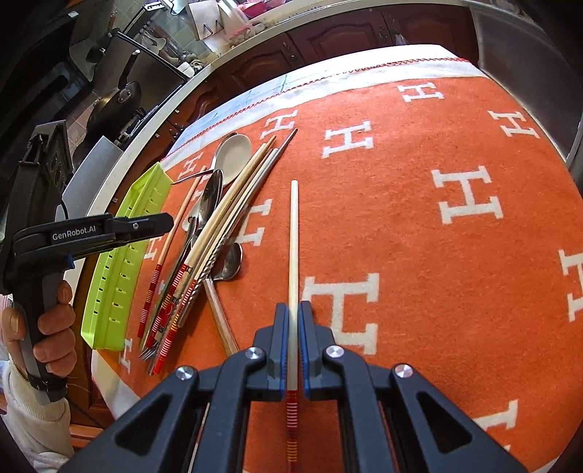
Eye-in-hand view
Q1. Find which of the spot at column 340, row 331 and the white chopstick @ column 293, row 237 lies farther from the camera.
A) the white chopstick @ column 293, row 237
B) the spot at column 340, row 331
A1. A

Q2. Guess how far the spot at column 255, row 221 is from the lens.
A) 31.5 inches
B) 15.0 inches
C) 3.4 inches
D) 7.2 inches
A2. D

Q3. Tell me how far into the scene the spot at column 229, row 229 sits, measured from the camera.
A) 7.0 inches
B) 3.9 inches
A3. A

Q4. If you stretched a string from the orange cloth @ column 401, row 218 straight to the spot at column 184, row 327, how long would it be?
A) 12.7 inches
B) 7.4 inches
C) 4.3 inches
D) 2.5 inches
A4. B

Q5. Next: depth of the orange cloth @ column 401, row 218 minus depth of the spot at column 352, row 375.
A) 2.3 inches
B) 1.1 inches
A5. A

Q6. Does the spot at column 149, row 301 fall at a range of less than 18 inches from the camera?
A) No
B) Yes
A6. B

